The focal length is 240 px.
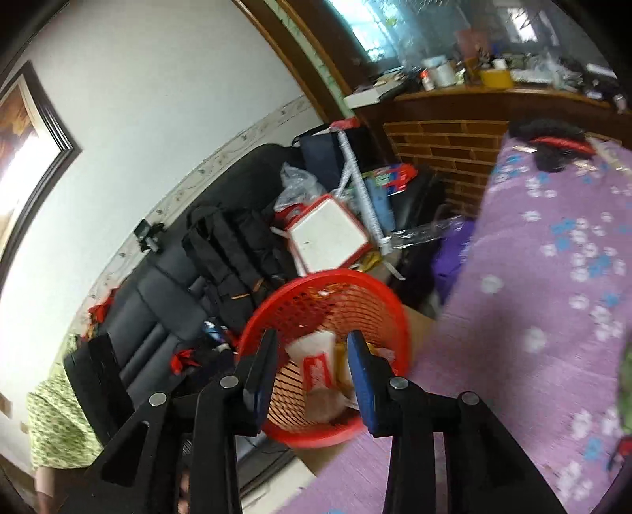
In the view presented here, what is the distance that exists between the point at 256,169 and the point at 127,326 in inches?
36.75

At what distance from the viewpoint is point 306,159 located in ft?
3.204

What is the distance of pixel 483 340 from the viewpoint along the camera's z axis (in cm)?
17.9

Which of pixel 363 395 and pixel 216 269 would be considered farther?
pixel 216 269

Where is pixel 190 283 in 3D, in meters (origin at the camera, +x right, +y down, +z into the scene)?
(-0.513, 0.042, 0.946)

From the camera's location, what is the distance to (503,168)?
296mm

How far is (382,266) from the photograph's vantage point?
70.0cm

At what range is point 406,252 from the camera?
0.712m

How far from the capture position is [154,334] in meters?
0.894

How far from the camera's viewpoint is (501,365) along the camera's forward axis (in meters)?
0.154

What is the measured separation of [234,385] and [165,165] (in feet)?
4.211

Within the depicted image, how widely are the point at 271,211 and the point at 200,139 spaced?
0.588 m

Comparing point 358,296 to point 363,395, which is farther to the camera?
point 358,296

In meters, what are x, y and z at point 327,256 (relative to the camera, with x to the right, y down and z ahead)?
(0.048, -0.050, 0.732)

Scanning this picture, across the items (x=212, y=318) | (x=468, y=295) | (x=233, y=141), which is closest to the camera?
(x=468, y=295)

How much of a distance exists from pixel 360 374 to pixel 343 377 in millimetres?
238

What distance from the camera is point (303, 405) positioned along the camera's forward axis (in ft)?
0.956

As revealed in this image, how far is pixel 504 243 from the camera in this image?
0.733ft

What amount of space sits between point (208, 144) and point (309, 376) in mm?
1226

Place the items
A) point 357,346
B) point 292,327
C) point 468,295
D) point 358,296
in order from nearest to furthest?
point 357,346, point 468,295, point 358,296, point 292,327

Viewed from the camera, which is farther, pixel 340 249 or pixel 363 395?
pixel 340 249

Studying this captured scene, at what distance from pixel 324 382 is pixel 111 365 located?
9.88 inches

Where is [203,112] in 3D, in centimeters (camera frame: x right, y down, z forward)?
(-57.1, -85.2, 98.0)
